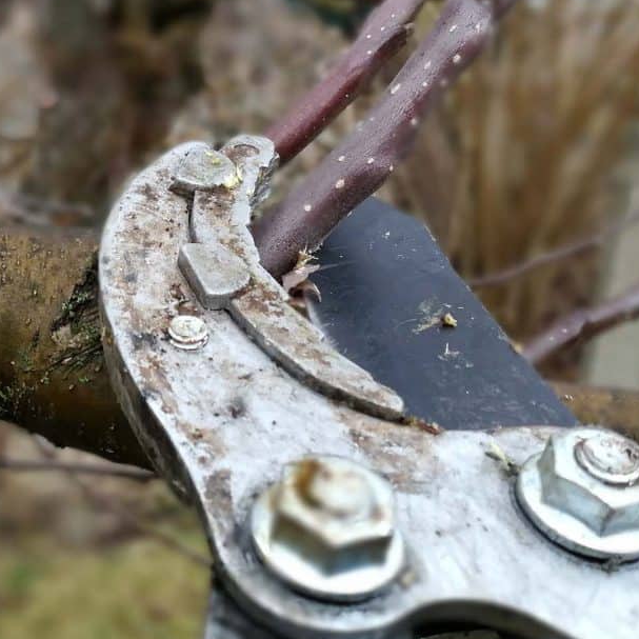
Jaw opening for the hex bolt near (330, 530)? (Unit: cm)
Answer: 1.9 cm
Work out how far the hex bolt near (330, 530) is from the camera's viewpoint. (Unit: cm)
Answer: 19.1 cm
